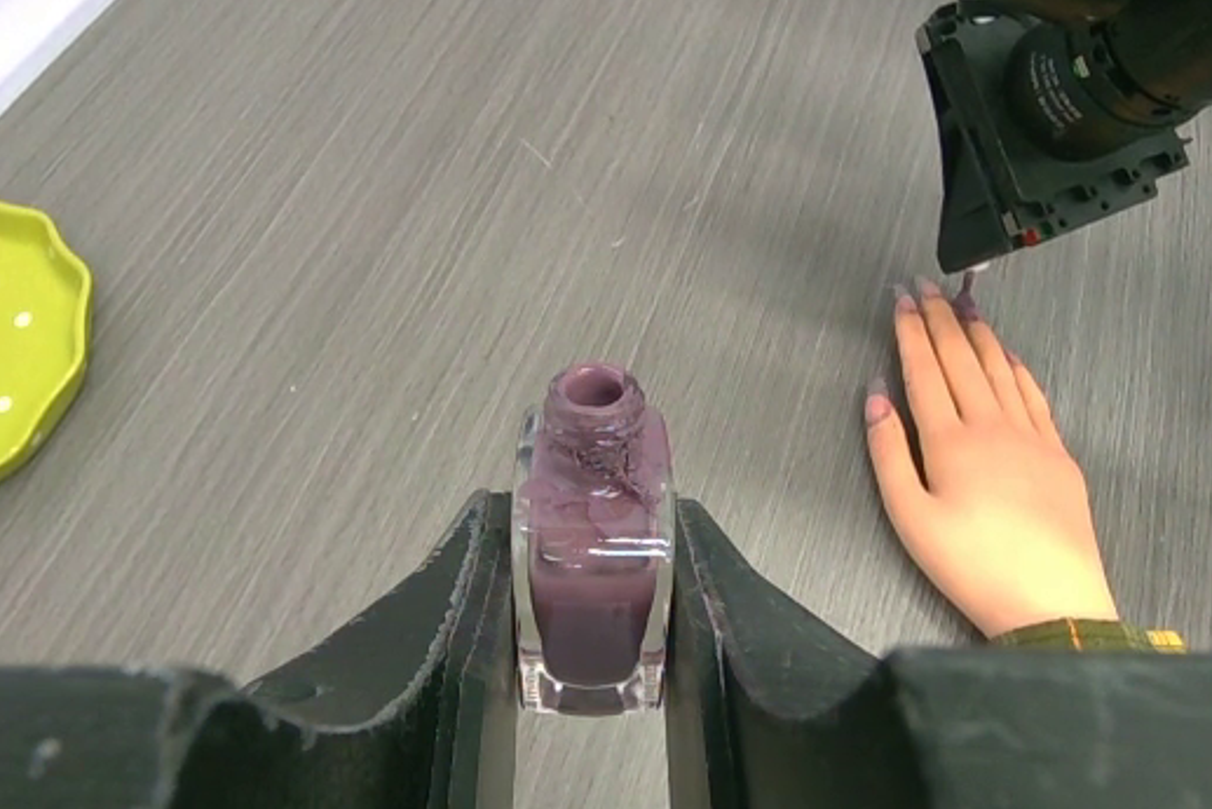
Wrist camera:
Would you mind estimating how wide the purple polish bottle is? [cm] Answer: Maybe 1.9 cm.
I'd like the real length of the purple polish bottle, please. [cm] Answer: Somewhere around 4.6 cm.
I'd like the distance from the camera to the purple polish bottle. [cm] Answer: Maybe 11.1 cm.
